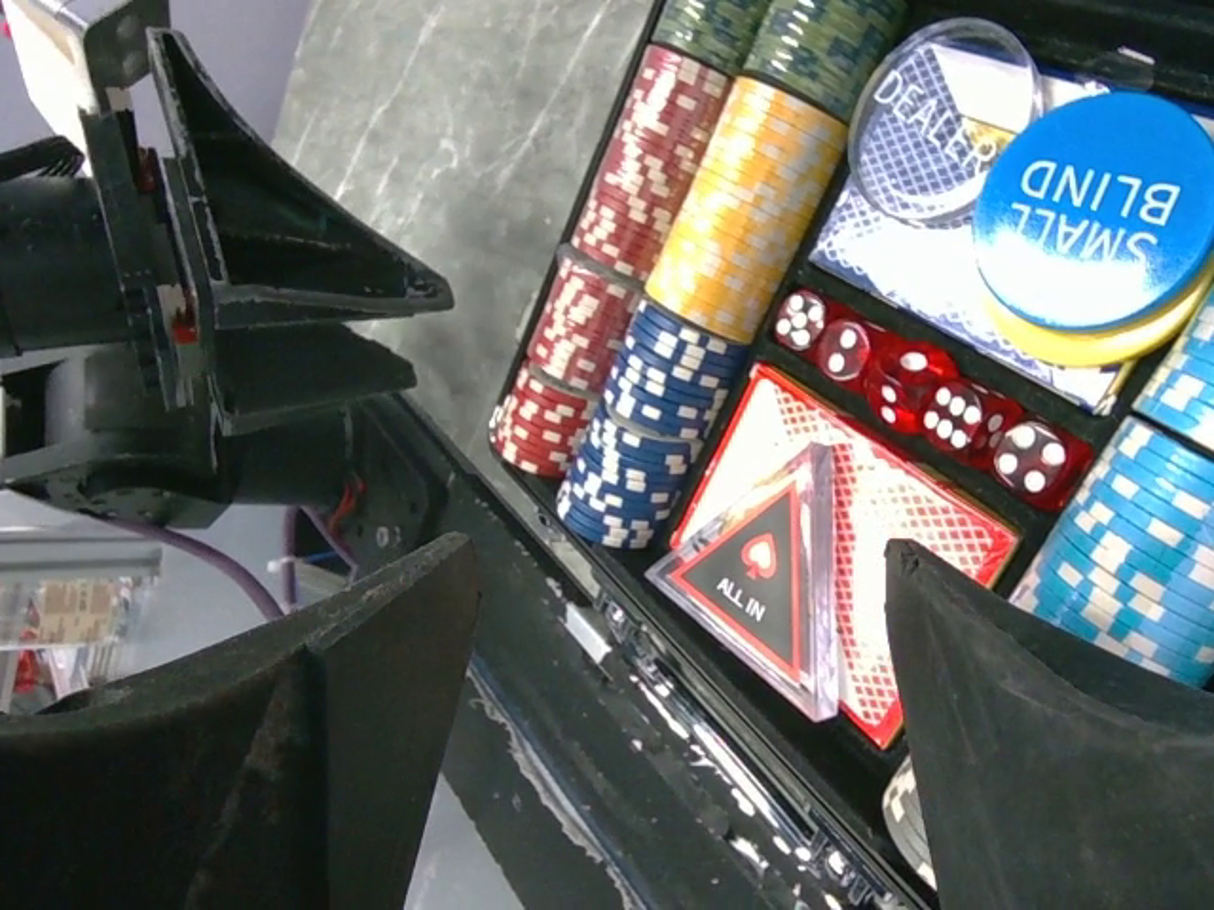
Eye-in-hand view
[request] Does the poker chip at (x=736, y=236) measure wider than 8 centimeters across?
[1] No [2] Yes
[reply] 1
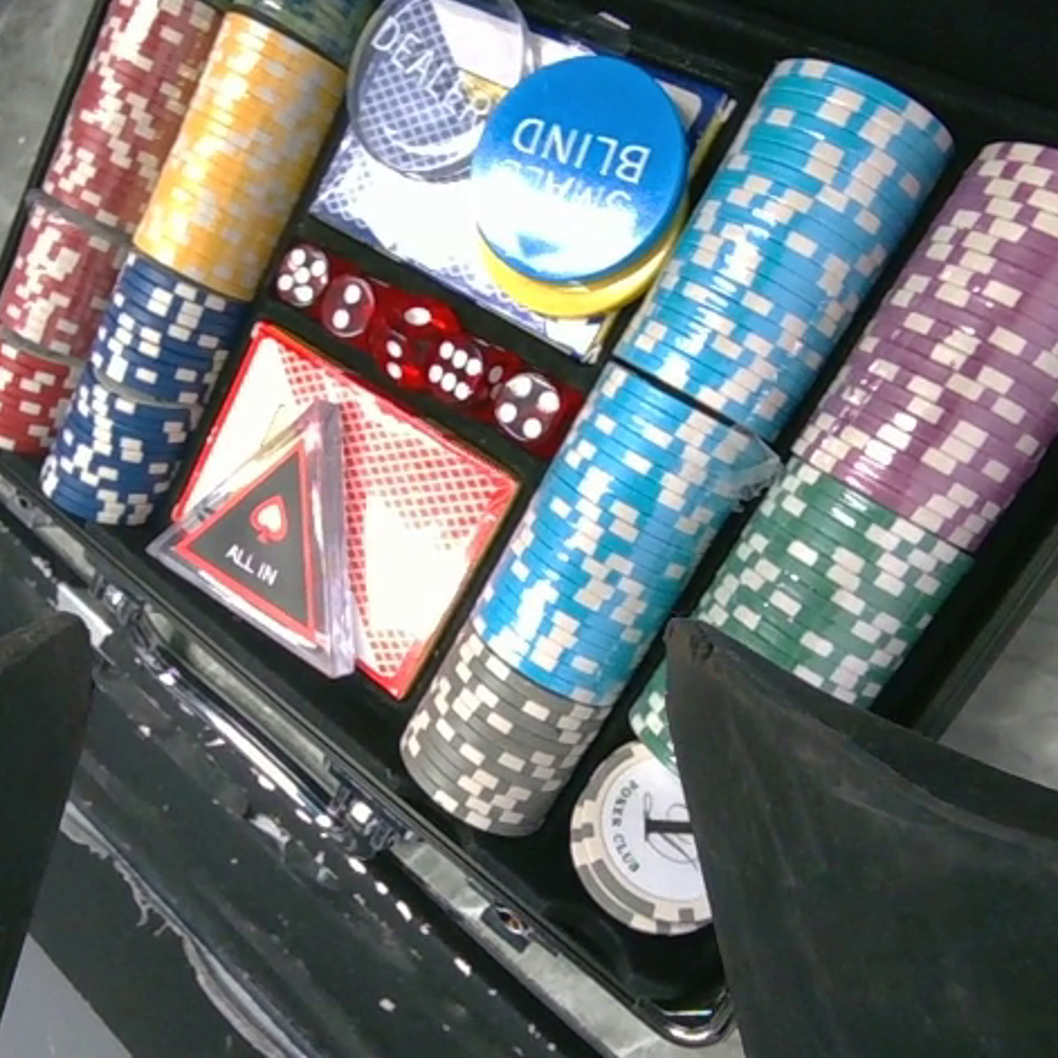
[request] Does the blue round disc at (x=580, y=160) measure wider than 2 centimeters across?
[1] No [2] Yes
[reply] 2
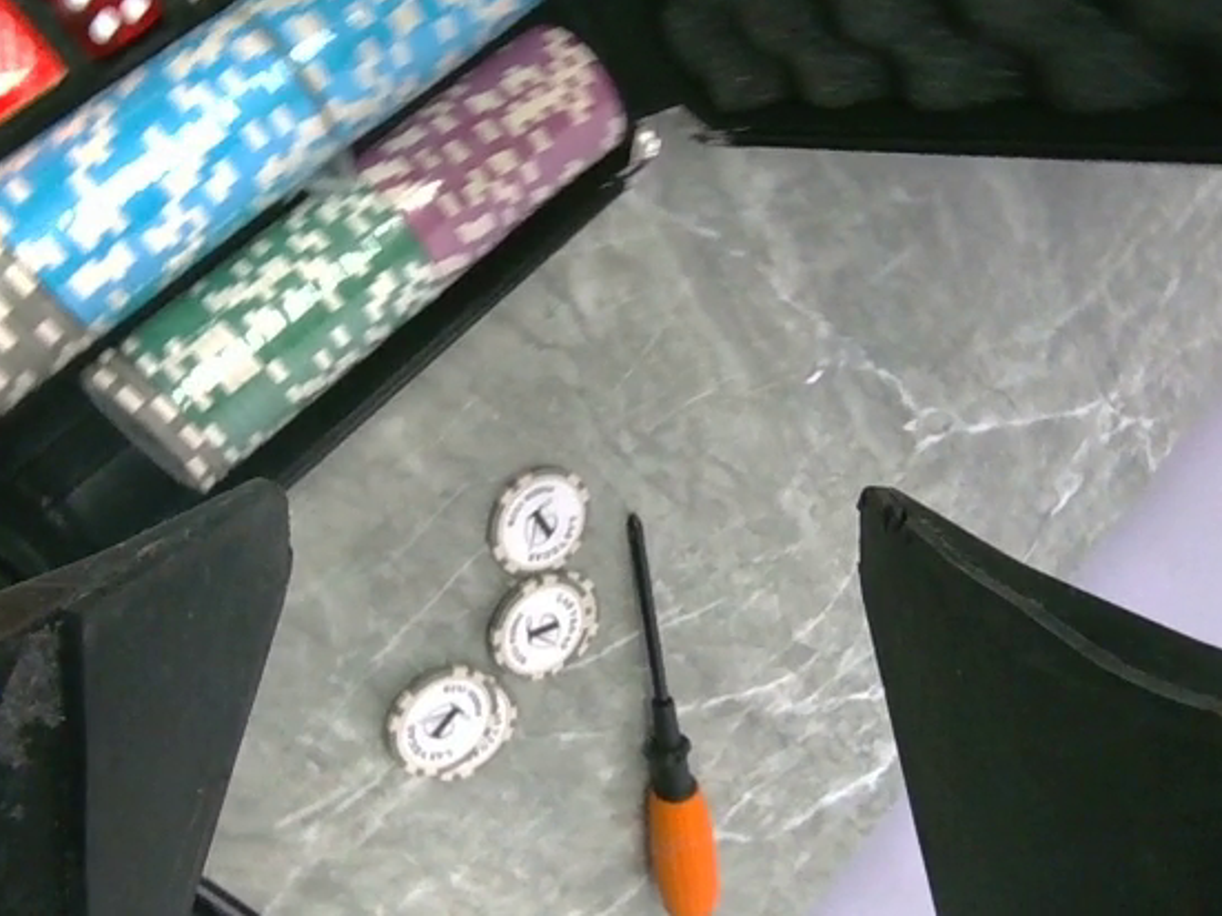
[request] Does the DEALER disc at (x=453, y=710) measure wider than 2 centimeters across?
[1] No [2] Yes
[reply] 2
